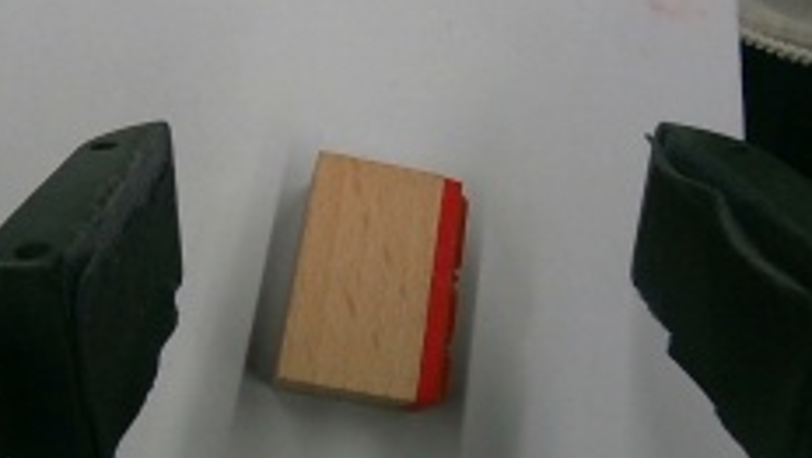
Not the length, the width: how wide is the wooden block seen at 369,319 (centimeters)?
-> 2.3 cm
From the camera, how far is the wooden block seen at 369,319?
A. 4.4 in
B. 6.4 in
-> A.
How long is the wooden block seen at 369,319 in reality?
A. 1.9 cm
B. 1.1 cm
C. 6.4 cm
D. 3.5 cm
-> D.
